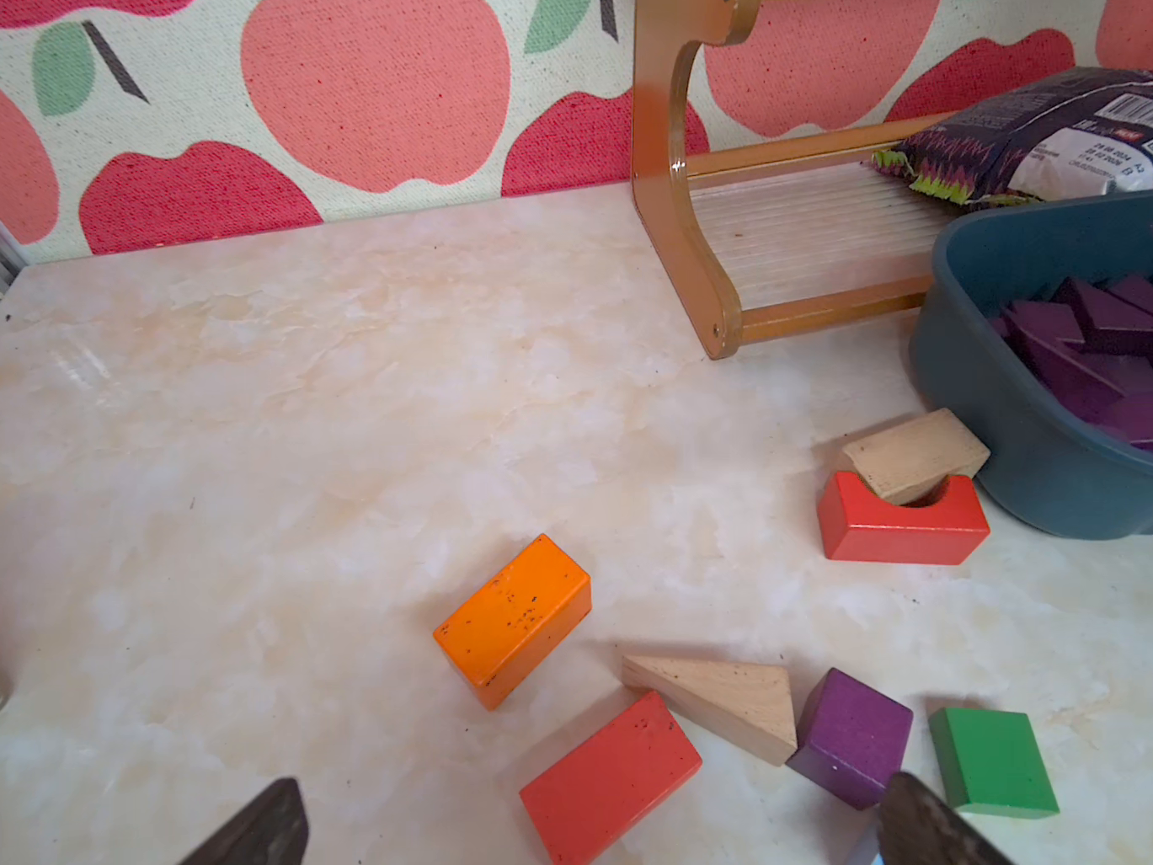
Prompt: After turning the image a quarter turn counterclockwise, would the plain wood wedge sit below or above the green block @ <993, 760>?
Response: below

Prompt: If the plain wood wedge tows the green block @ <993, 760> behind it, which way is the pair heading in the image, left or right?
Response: left

